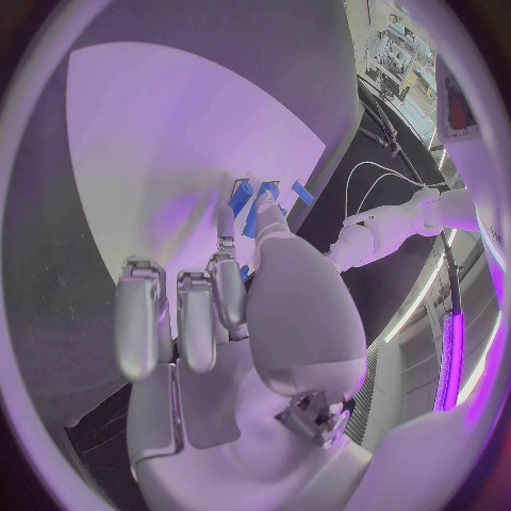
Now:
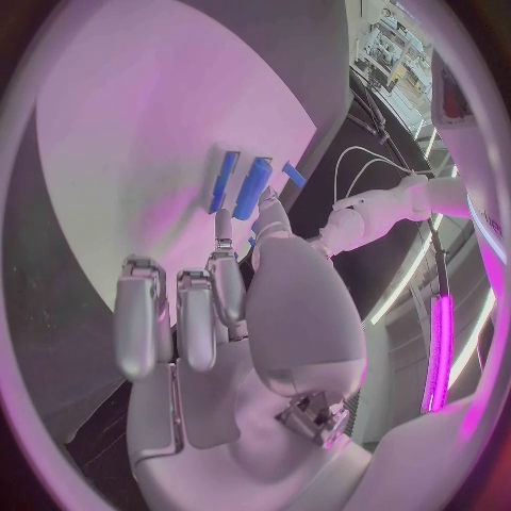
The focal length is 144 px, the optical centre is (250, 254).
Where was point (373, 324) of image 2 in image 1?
[386, 342]
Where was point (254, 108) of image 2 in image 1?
[261, 136]
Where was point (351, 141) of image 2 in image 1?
[362, 155]
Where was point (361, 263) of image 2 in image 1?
[374, 280]
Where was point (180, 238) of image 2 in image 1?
[194, 253]
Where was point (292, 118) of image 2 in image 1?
[298, 141]
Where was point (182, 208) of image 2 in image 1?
[196, 226]
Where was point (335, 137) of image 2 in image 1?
[346, 153]
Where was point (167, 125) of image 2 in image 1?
[183, 157]
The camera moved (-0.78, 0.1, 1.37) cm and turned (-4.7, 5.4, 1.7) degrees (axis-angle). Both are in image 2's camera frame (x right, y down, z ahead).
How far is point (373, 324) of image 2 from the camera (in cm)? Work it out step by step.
In image 1: (386, 342)
Lens distortion: too large to triangulate
Depth by eye: about 162.5 cm
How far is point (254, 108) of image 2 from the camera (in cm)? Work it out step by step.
In image 1: (261, 136)
Lens distortion: too large to triangulate
Depth by eye: about 10.4 cm
